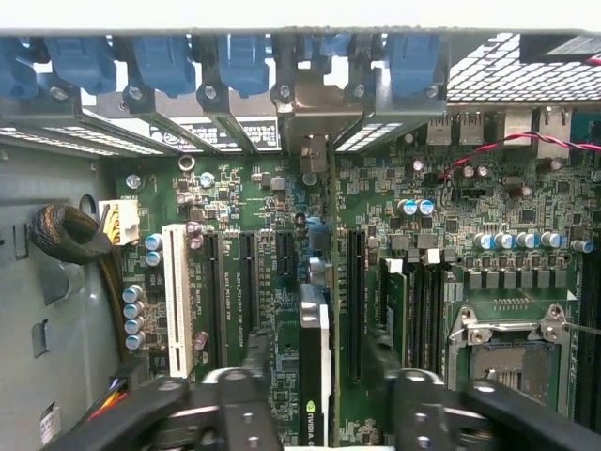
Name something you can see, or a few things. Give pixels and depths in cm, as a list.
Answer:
- motherboard (441, 235): 21.7 cm
- gpu (315, 376): 14.7 cm

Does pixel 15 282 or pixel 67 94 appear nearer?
pixel 67 94

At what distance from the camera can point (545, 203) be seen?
217mm

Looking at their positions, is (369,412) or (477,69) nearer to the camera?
(477,69)

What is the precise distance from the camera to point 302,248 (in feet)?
0.706

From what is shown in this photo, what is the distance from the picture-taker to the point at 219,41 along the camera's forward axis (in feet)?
0.284

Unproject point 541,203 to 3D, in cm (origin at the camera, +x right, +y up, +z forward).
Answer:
(14.3, 1.6, 21.7)

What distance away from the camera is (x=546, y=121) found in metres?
0.182

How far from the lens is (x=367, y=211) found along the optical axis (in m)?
0.214

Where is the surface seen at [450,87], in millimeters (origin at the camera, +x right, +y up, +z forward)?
(63, 59, 153)

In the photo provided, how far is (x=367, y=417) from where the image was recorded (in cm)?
22.6

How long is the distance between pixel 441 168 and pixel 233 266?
13.3 centimetres

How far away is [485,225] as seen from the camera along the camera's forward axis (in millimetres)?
217

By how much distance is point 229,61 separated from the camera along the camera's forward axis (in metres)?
0.088

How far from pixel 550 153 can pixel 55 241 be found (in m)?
0.233

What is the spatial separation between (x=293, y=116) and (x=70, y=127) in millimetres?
69

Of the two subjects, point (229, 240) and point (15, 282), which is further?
point (229, 240)

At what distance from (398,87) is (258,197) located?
12.7cm
